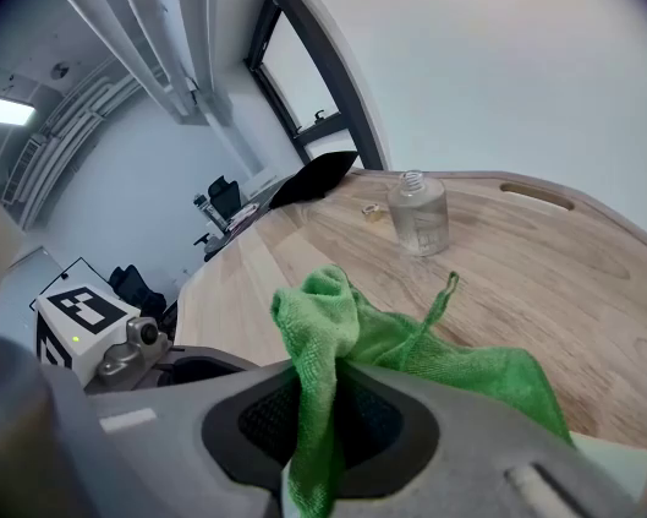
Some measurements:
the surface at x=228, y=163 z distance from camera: 82.3 inches.
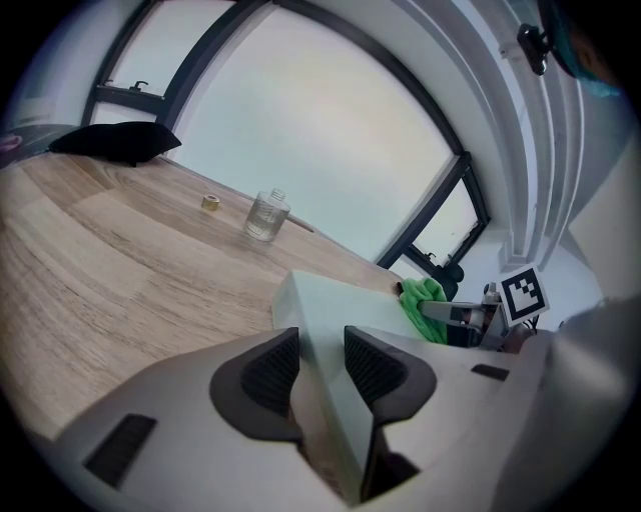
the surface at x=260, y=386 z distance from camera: 2.3 inches.
